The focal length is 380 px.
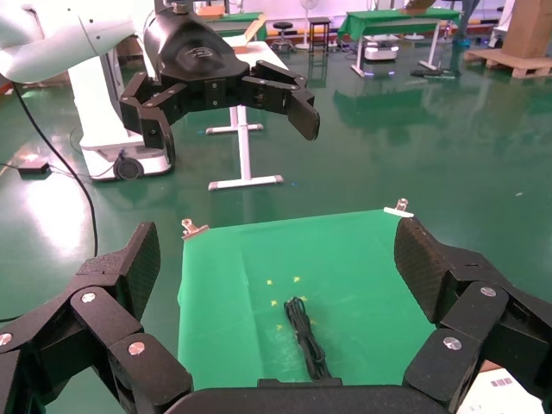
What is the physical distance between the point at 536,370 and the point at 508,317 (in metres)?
0.013

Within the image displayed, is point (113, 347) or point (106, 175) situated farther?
point (106, 175)

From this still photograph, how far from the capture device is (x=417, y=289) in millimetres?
135

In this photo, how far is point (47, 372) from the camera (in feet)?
0.290

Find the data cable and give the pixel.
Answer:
(306,336)

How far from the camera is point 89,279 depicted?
0.105 m

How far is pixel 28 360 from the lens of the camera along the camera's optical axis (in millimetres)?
82

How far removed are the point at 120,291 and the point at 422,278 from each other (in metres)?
0.097

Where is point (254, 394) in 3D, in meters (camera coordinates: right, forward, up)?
(-0.004, 0.067, -0.034)

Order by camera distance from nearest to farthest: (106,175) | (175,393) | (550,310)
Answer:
(175,393)
(550,310)
(106,175)

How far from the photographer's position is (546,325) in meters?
0.094

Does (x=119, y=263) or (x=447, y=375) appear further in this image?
(x=119, y=263)

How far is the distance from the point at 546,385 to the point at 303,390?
0.067m

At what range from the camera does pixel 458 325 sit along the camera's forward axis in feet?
0.290

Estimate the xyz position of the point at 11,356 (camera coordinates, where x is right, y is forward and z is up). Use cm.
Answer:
(-5.8, 7.7, -3.3)

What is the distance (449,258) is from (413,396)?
0.206 ft

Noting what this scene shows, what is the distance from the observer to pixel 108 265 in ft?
0.370

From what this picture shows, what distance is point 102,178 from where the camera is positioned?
163.0cm
